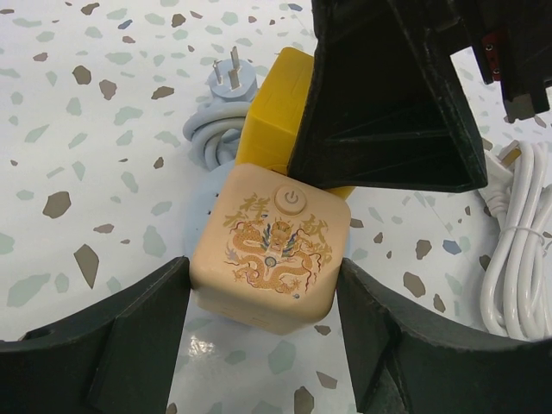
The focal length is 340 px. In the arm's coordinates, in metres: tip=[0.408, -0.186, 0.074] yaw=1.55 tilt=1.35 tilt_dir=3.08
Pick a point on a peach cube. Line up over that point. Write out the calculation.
Peach cube: at (272, 254)
Spot straight below the gripper: (262, 265)
Offset right in the image ≈ 0.000 m
Offset up in the image ≈ -0.004 m
Image right, in the arm's axes = (cos(yaw), sin(yaw)) = (cos(1.55), sin(1.55)) = (0.021, 1.000)
Image up, in the arm's axes = (-sin(yaw), cos(yaw)) = (-1.000, 0.021)
Move = offset right × image right + offset up × image up = 0.000 × (0.021, 1.000) + (-0.004) × (-1.000, 0.021) = (0.004, 0.000) m
Goal = tip + move = (0.408, -0.186) + (0.004, 0.000) = (0.412, -0.186) m
Distance to move = √(0.004² + 0.000²) = 0.004 m
Already lined up (within 0.02 m)? 0.004 < 0.02, so yes
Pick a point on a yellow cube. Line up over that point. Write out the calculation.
Yellow cube: at (276, 121)
Spot straight below the gripper: (262, 265)
Offset right in the image ≈ -0.001 m
Offset up in the image ≈ 0.050 m
Image right, in the arm's axes = (cos(yaw), sin(yaw)) = (cos(1.55), sin(1.55)) = (0.021, 1.000)
Image up, in the arm's axes = (-sin(yaw), cos(yaw)) = (-1.000, 0.021)
Move = offset right × image right + offset up × image up = -0.001 × (0.021, 1.000) + 0.050 × (-1.000, 0.021) = (-0.050, 0.000) m
Goal = tip + move = (0.408, -0.186) + (-0.050, 0.000) = (0.358, -0.186) m
Distance to move = √((-0.050)² + 0.000²) = 0.050 m
Already lined up (within 0.02 m)? 0.050 ≥ 0.02, so no
